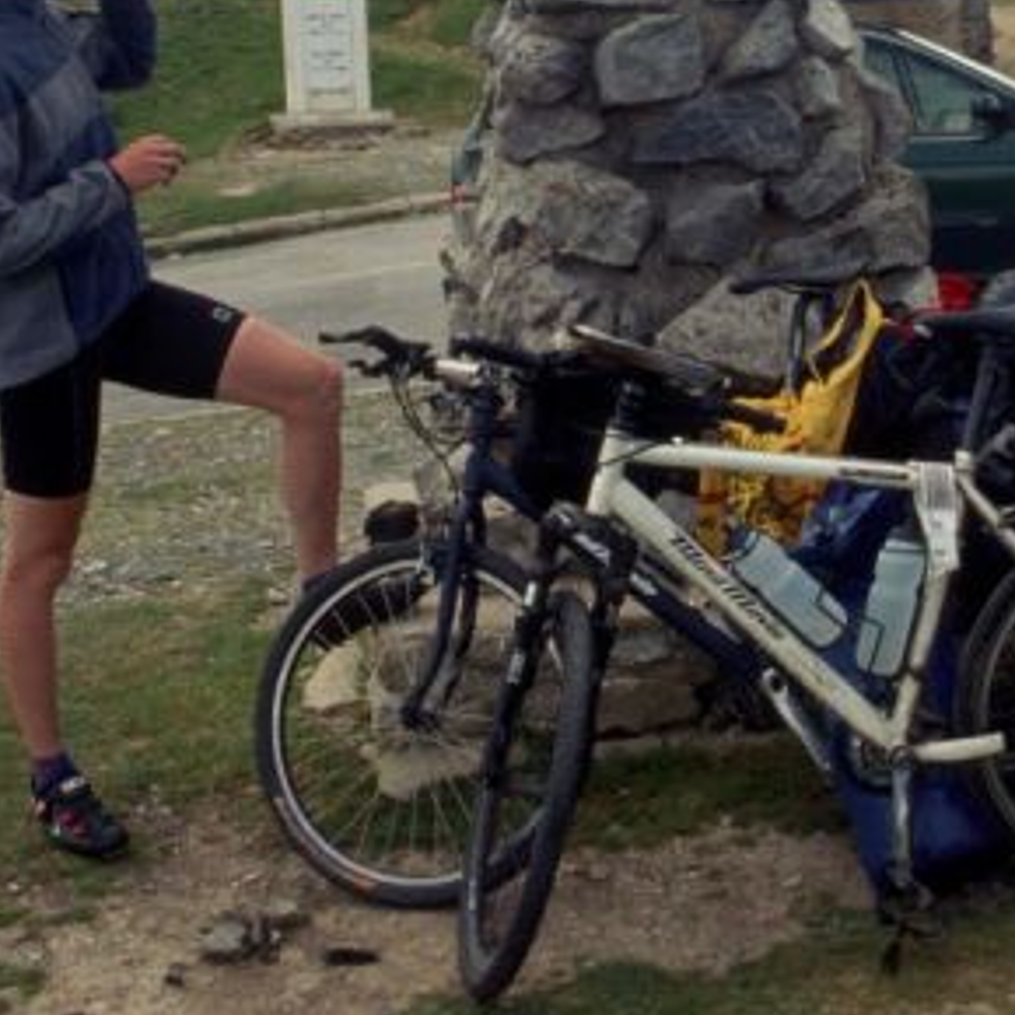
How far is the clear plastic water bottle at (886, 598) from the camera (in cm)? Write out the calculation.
Edges: (911, 537), (874, 678)
Real size: about 29.2 cm
Size in pixels = sqrt((911 - 874)^2 + (678 - 537)^2) = 146 px
Focal length: about 1910 px
Distance = focal length * real size / size in pixels = 1910 * 29.2 / 146 = 382.0 cm
